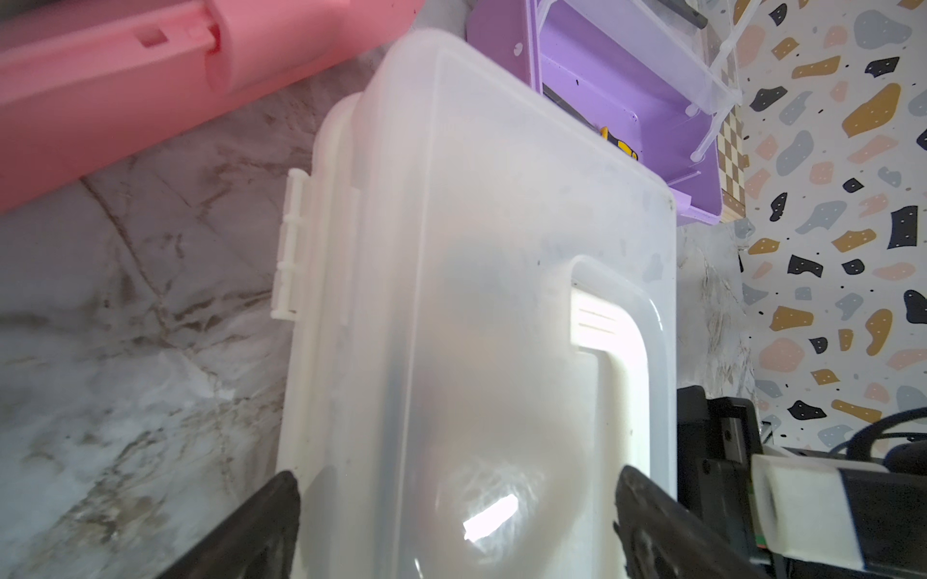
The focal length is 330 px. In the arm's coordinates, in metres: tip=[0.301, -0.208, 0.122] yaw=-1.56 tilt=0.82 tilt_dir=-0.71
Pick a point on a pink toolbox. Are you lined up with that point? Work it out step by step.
Pink toolbox: pixel (117, 73)
Going straight down, the gripper lands at: (346, 416)
Error right in the picture ≈ -0.087 m
Error up in the picture ≈ 0.110 m
Picture right, in the arm's axes = (cos(yaw), sin(yaw)) = (cos(-1.56), sin(-1.56)) = (0.011, -1.000)
Picture up, in the arm's axes = (-sin(yaw), cos(yaw)) = (1.000, 0.011)
Move = error right × picture right + error up × picture up = -0.087 × (0.011, -1.000) + 0.110 × (1.000, 0.011) = (0.109, 0.088) m
Goal = tip + move = (0.301, -0.208) + (0.109, 0.088) = (0.410, -0.120) m
Distance to move = √(0.109² + 0.088²) = 0.140 m
Lined up (within 0.02 m)? 0.140 ≥ 0.02, so no
